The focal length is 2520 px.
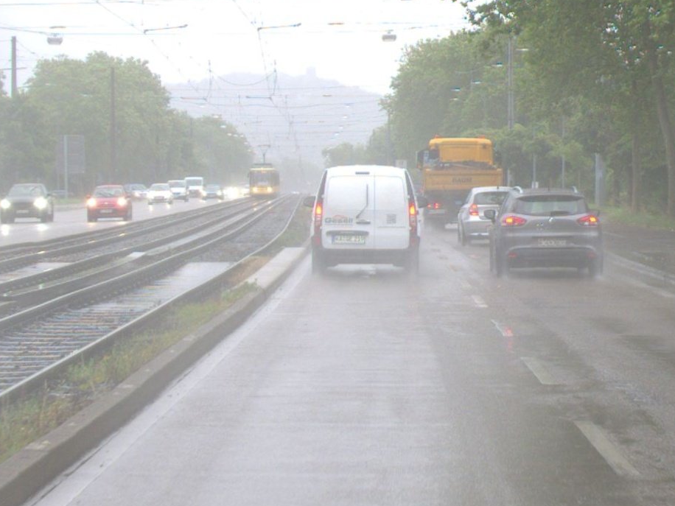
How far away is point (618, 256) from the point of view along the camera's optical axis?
3932 centimetres

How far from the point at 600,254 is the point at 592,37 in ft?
118

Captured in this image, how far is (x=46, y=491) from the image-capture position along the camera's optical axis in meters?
12.1

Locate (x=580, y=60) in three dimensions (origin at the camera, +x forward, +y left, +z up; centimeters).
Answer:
(7435, -718, 568)

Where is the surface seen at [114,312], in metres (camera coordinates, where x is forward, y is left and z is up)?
(31.20, 2.74, -0.72)

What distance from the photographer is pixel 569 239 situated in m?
39.2

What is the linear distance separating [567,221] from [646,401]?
72.1 ft

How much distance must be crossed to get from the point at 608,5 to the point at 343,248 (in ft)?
108

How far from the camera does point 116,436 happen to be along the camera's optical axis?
1460 cm

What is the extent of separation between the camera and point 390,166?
39743 mm

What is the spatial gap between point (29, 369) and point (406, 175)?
1781 centimetres

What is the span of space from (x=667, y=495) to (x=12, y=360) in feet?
40.1

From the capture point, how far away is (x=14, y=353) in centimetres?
2447

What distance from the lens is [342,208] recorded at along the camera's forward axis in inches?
1564

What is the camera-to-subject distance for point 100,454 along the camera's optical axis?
13.7 meters

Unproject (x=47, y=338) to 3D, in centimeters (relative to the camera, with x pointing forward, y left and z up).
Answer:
(2667, 305, -89)

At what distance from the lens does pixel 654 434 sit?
15.1 m
